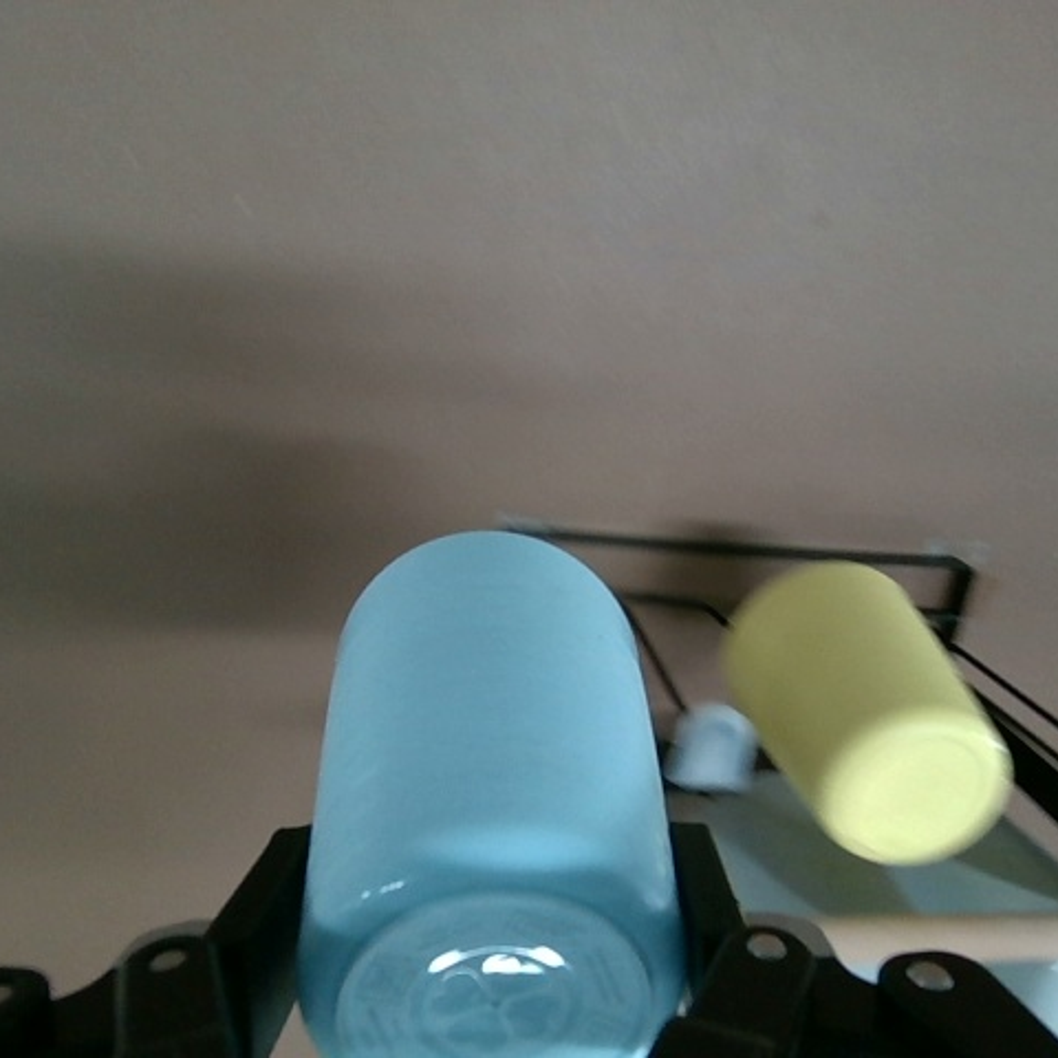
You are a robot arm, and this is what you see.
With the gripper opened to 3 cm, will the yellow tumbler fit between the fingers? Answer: No
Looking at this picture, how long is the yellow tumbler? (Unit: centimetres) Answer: Around 11 cm, longest side.
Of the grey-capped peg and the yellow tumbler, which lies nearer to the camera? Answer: It looks like the yellow tumbler is nearer.
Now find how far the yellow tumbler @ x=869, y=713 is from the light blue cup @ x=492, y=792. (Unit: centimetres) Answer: Straight line: 17 cm.
